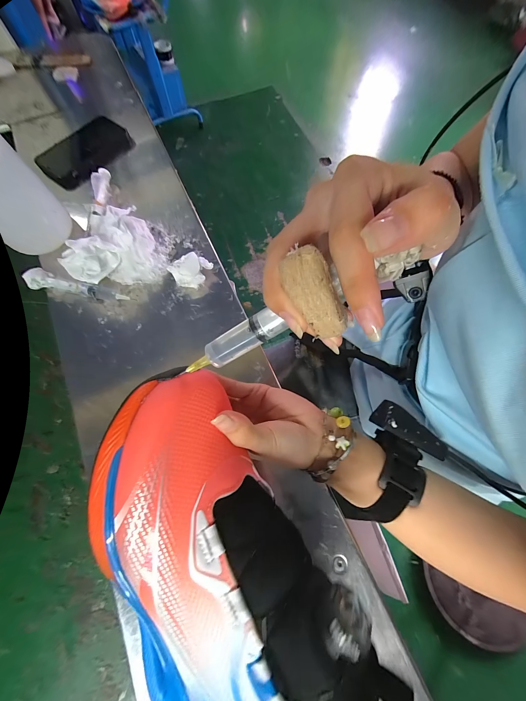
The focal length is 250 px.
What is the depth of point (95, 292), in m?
0.322
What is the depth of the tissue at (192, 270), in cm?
33.8
